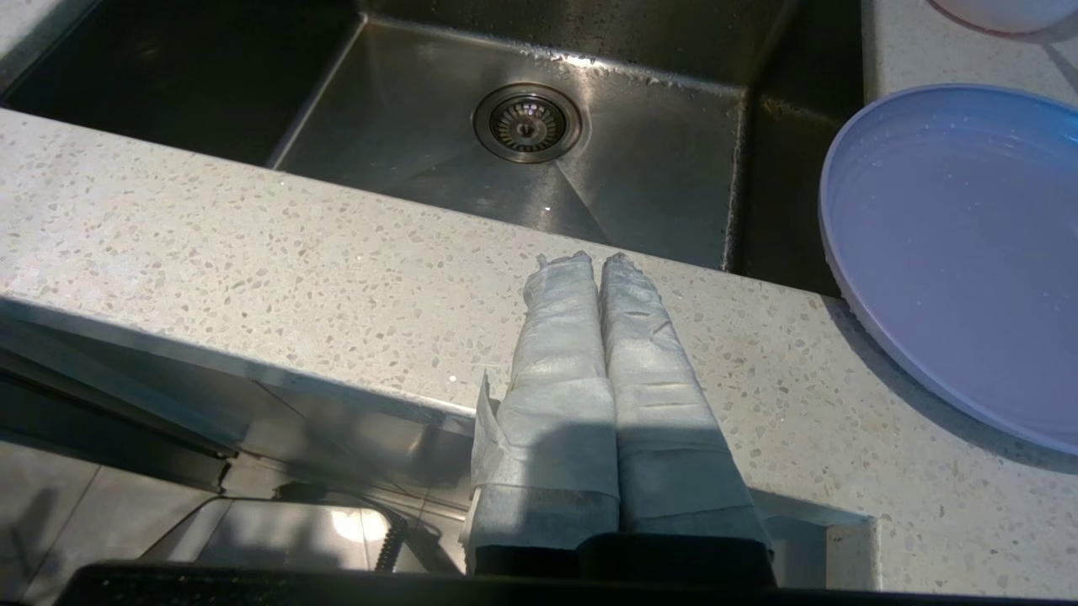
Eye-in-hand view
Q: Please determine how far apart the wet plate-bowl at (x=948, y=183) and the drain at (x=525, y=119) are. (Unit: cm)
A: approx 44.9 centimetres
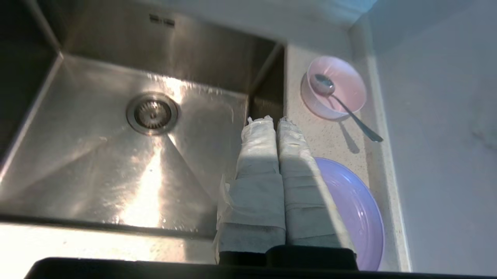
Q: Please determine how far apart the pale pink bowl at (x=328, y=66) and the drain at (x=152, y=111) are. (Unit: cm)
A: approx 43.8 centimetres
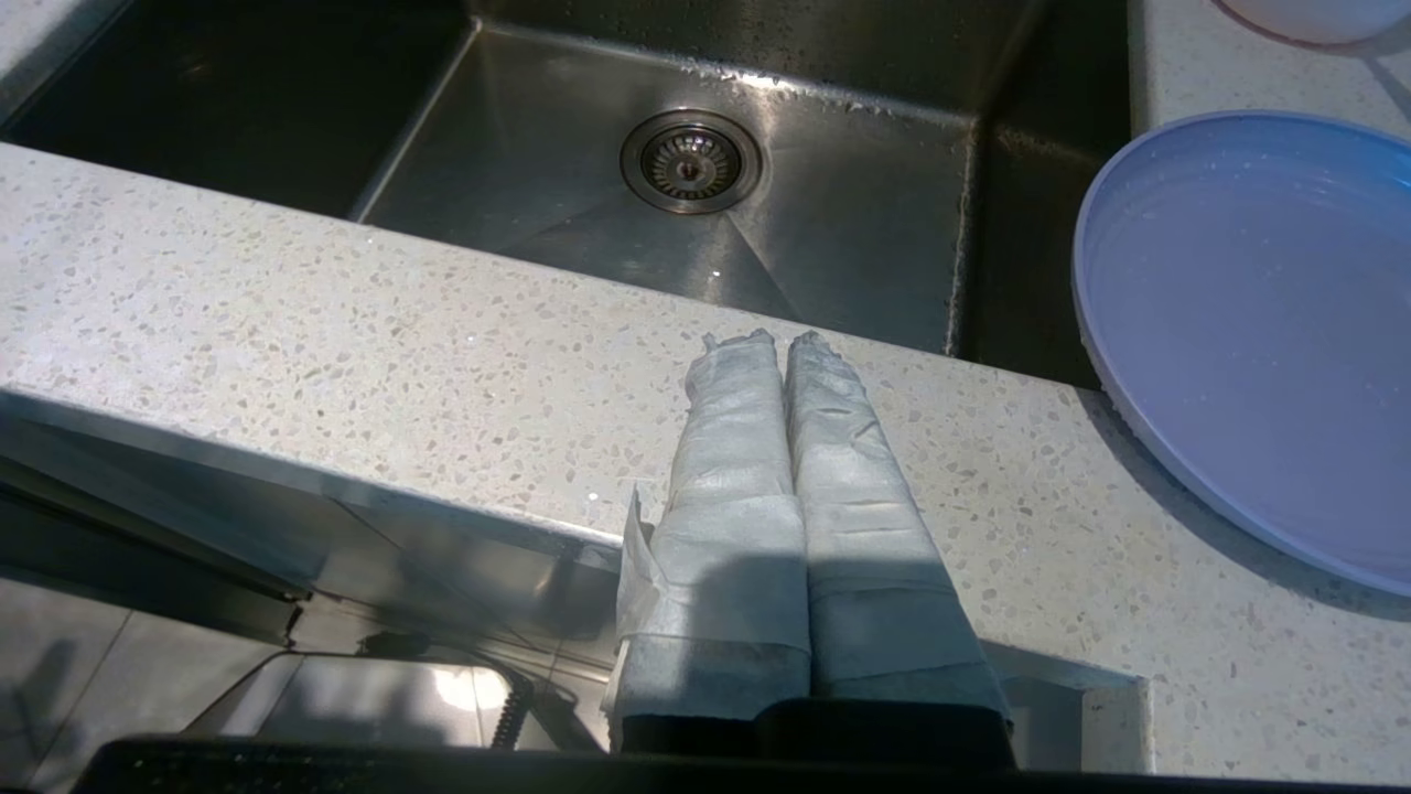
Q: Please determine how far apart the drain at (x=688, y=150) and the wet plate-bowl at (x=1241, y=240) are. (Unit: cm)
A: approx 45.6 centimetres
